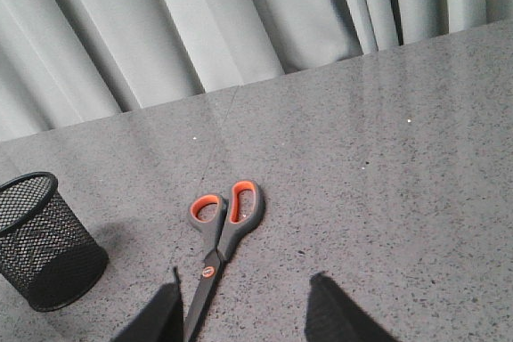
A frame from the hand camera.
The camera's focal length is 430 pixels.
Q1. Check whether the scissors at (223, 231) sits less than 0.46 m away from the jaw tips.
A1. Yes

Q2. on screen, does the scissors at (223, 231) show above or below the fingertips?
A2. Above

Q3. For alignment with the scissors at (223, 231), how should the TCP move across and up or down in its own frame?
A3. Left by 0.019 m, then down by 0.099 m

